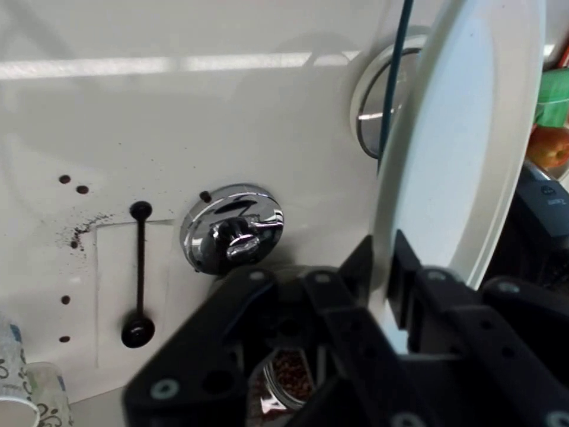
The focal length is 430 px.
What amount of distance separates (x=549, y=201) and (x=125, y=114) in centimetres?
45.0

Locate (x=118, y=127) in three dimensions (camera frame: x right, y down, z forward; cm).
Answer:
(-15.0, -7.8, 40.0)

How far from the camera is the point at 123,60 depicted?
1.208ft

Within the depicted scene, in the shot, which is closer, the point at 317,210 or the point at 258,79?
the point at 258,79

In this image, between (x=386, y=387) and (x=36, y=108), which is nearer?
(x=386, y=387)

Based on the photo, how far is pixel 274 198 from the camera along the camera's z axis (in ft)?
1.732

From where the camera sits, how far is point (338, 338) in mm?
94

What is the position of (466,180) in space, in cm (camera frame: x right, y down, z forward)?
(9.3, -1.7, 22.1)

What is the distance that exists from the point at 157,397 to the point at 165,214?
41.3 centimetres

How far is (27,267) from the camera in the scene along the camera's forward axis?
1.467 feet

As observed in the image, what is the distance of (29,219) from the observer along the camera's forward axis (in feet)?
1.368

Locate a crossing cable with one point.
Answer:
(396,59)

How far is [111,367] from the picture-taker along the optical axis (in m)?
0.589

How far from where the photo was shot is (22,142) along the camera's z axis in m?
0.373

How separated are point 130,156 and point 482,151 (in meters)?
0.320

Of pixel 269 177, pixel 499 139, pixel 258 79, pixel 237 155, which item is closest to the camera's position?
pixel 499 139

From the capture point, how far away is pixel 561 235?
454 mm

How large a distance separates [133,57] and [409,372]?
1.194 ft
